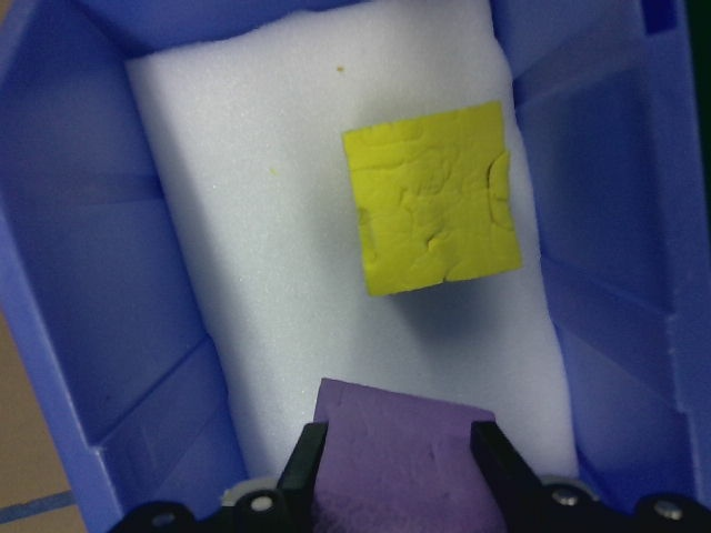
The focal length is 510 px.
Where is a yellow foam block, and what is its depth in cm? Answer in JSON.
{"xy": [428, 174], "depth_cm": 18.1}
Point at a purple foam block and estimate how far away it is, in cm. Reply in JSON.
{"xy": [398, 471], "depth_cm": 14.1}
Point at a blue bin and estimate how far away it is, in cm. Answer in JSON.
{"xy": [97, 297], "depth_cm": 17.4}
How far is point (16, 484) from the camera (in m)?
0.323
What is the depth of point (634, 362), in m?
0.180
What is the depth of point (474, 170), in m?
0.181
